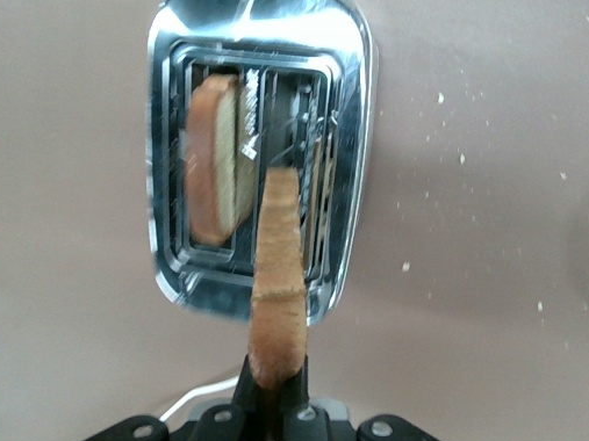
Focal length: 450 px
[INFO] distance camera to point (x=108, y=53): 49.0 centimeters
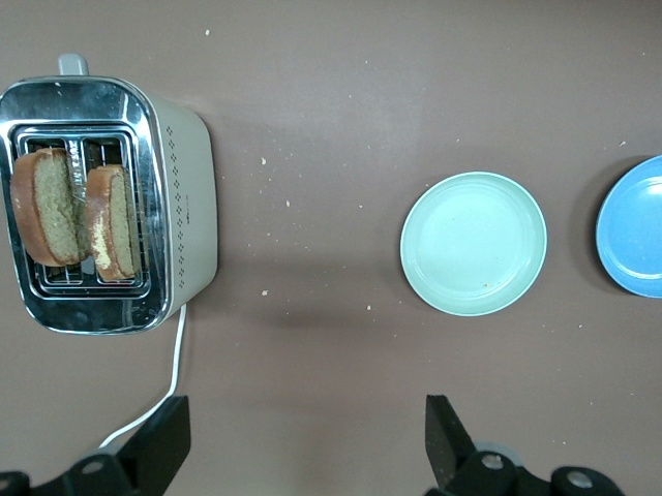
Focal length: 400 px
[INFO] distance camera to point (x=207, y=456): 62.9 centimeters
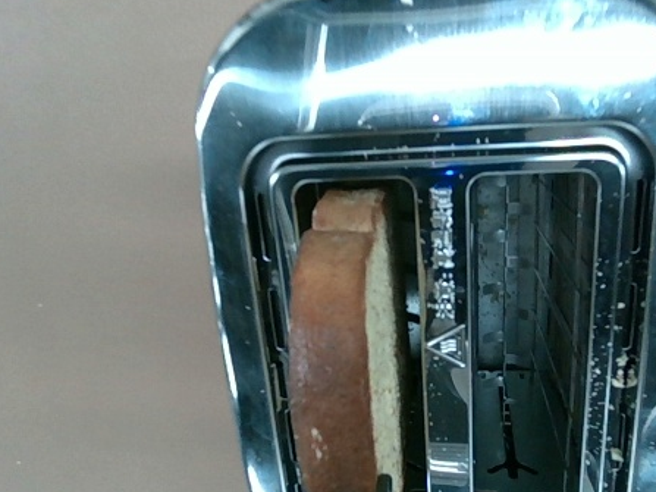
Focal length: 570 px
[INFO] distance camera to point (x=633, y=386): 16.4 centimeters
